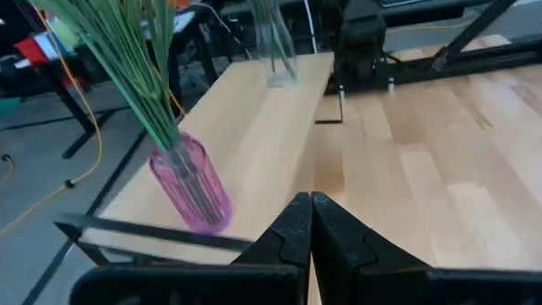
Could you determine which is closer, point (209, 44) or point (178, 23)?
point (178, 23)

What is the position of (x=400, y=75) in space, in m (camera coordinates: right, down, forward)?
(0.286, -0.169, 0.645)

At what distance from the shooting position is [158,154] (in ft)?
0.765

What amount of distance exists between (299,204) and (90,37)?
0.208m

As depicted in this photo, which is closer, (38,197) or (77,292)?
(77,292)

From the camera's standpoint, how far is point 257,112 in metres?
0.406

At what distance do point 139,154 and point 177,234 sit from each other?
2.248 meters

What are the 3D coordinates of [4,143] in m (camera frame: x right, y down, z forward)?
(-2.739, -0.089, 3.016)

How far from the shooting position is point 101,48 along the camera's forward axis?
0.212m

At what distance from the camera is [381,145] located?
20.37 inches

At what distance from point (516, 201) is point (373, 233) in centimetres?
42.7

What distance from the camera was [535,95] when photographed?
52.7cm

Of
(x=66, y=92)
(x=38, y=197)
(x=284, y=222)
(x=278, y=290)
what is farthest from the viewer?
(x=66, y=92)

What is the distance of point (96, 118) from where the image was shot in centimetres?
301.1

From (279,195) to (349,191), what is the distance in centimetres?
21.2

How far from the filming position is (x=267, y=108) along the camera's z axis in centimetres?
40.8

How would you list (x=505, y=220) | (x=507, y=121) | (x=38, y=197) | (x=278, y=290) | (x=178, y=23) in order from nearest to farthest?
1. (x=278, y=290)
2. (x=505, y=220)
3. (x=507, y=121)
4. (x=178, y=23)
5. (x=38, y=197)

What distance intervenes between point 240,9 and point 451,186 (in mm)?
840

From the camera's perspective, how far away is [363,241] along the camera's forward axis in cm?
6.7

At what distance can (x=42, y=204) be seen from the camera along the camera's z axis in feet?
6.727

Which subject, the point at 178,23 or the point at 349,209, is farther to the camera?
the point at 178,23

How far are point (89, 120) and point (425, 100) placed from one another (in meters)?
2.951

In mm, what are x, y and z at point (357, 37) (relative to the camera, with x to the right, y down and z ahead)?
(173, -231, 590)
